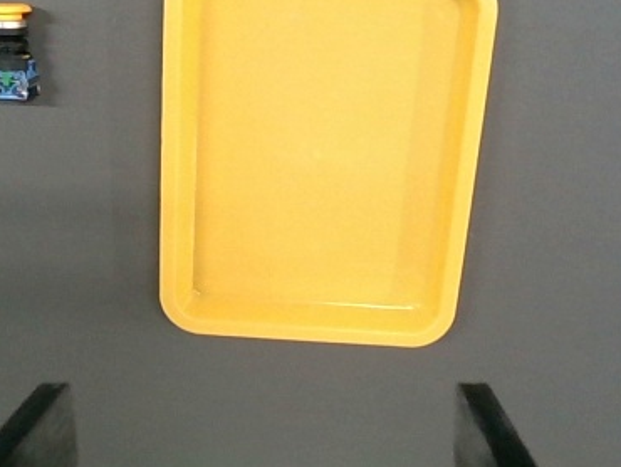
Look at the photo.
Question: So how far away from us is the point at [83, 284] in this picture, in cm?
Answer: 61.1 cm

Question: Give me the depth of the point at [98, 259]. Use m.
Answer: 0.603 m

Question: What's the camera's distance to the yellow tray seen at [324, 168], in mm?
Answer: 574 mm

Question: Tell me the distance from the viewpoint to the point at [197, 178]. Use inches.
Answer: 22.6 in

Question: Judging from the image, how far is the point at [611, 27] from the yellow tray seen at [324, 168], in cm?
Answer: 27.1 cm

